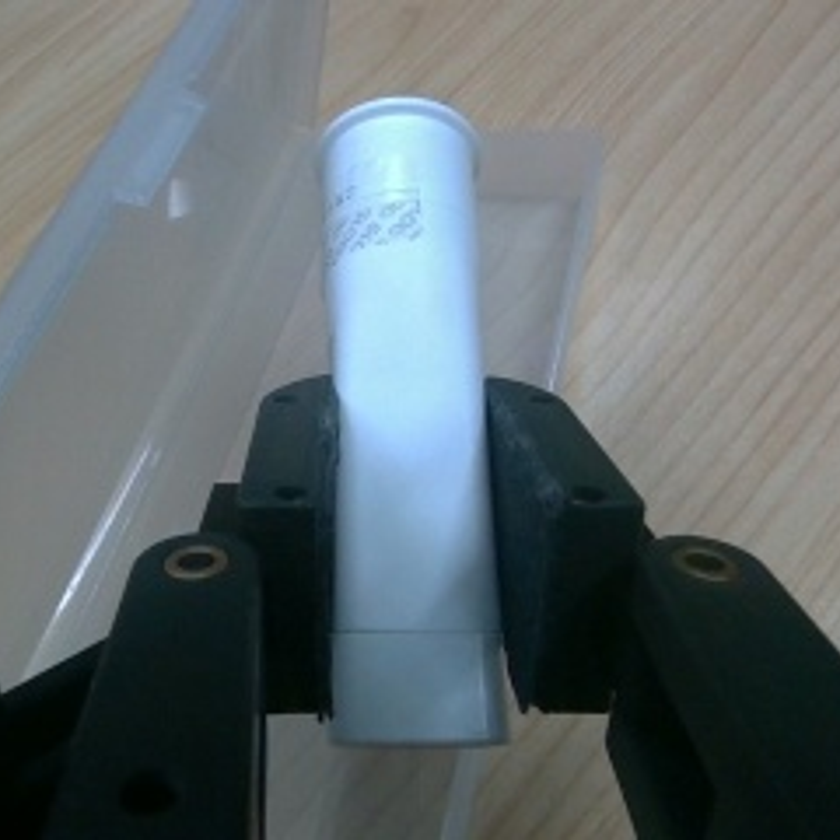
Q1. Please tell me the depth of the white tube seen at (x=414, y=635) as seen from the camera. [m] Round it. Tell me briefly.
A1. The z-distance from the camera to the white tube seen at (x=414, y=635) is 0.09 m.

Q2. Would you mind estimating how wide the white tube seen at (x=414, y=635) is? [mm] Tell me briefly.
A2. Measured across, the white tube seen at (x=414, y=635) comes to 18 mm.

